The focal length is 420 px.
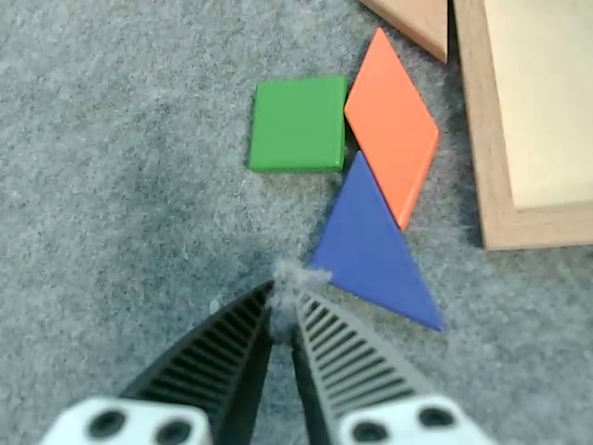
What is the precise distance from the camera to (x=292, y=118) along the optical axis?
0.517 feet

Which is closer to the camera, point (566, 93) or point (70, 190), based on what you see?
point (566, 93)

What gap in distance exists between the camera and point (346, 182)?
14.6cm

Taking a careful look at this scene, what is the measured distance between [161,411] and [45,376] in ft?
0.475

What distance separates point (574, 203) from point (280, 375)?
11.1 cm

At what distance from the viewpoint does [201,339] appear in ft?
0.327

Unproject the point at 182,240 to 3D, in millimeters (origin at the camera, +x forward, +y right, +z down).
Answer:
(175, -47, 7)

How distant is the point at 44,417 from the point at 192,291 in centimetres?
8.9

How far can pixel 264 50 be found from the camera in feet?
0.588

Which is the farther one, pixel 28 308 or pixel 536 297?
pixel 28 308

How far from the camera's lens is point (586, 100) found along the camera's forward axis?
13.1 cm

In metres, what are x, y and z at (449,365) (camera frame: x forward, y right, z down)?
(0.132, 0.048, 0.045)

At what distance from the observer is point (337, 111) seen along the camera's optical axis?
15.2 cm

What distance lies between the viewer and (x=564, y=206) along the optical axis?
0.128 metres

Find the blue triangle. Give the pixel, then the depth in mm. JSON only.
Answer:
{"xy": [370, 260], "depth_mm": 138}

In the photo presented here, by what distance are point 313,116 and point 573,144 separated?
0.278 feet

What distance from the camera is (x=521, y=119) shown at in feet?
0.453

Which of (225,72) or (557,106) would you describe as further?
(225,72)
